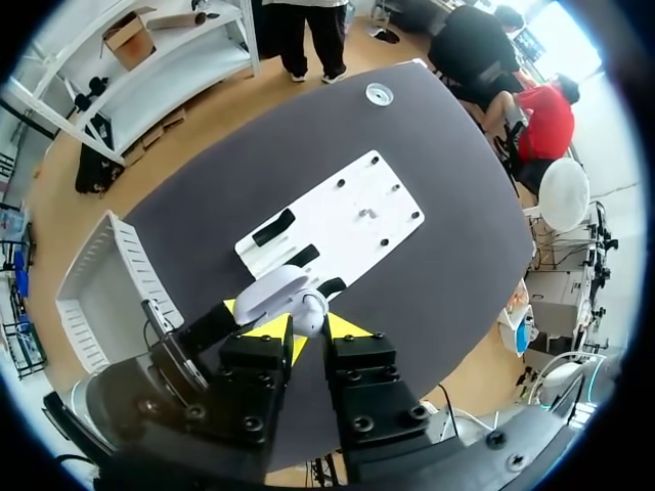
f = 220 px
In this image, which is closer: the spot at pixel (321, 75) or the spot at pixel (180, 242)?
The spot at pixel (180, 242)

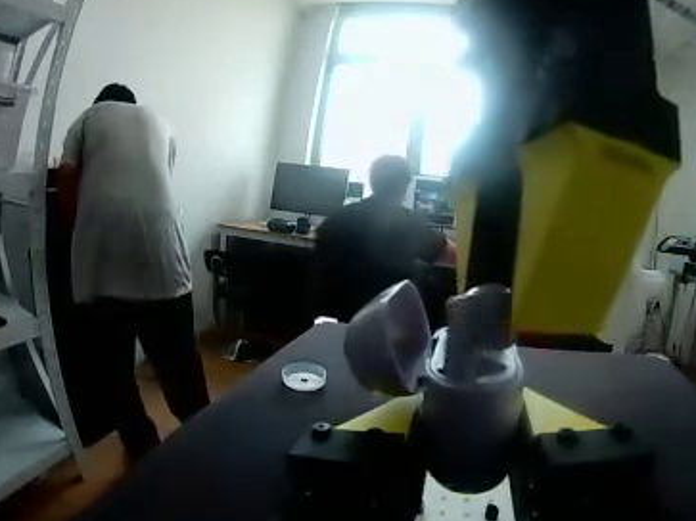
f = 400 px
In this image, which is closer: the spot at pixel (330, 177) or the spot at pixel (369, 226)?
The spot at pixel (369, 226)

